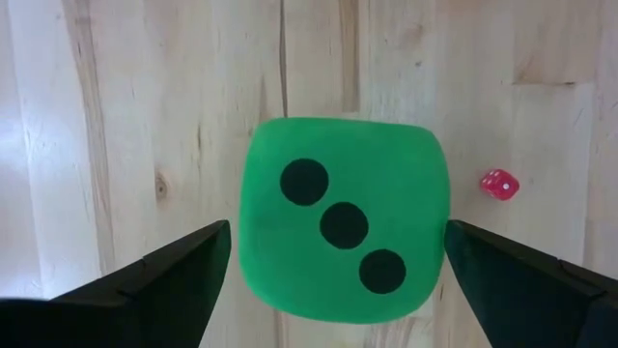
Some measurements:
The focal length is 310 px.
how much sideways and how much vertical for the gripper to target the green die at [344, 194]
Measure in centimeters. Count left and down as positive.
-0.1, -1.2
